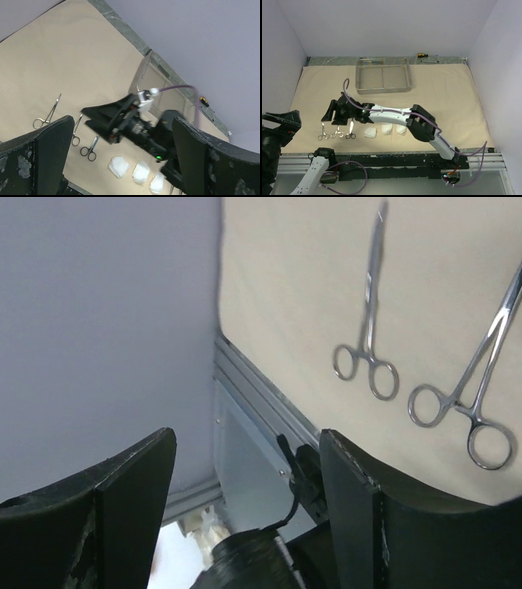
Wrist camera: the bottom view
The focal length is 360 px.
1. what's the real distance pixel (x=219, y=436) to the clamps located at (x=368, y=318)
I'd say 36.1cm.
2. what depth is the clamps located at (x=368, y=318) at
The depth is 24.6cm.
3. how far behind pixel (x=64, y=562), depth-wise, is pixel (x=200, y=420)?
It's 48.3cm deeper.
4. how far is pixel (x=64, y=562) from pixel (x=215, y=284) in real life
About 40.0cm apart.
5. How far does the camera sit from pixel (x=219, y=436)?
Estimated at 55.8cm.
